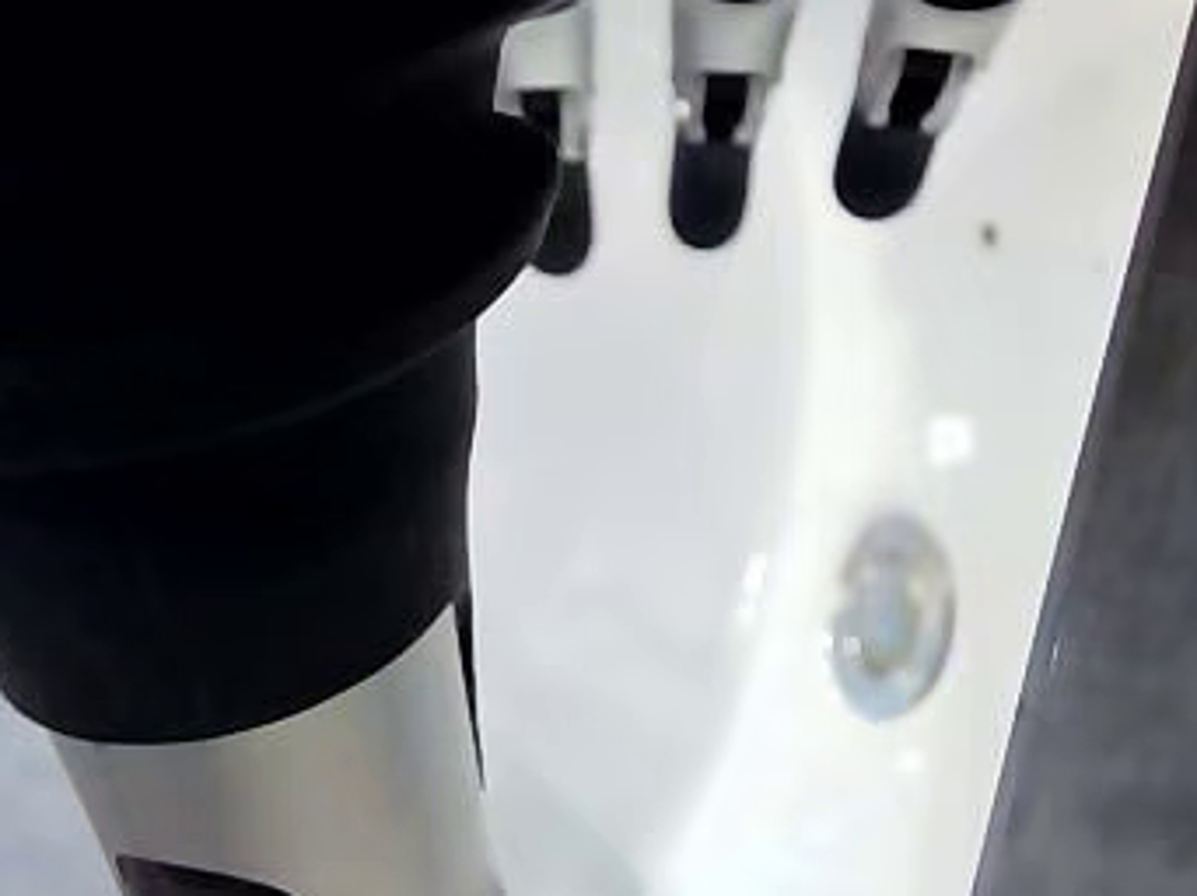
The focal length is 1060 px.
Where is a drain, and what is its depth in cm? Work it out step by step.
Position in the image: (883, 645)
Opposite edges: (871, 714), (916, 523)
Span in pixels = √((916 - 871)² + (714 - 523)²) = 196 px
Real span ≈ 5.3 cm
Distance = focal length × real span / span in pixels = 1060 × 5.3 / 196 = 28.7 cm
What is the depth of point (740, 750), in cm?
32.9
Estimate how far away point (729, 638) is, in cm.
34.2
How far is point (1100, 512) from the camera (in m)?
0.063
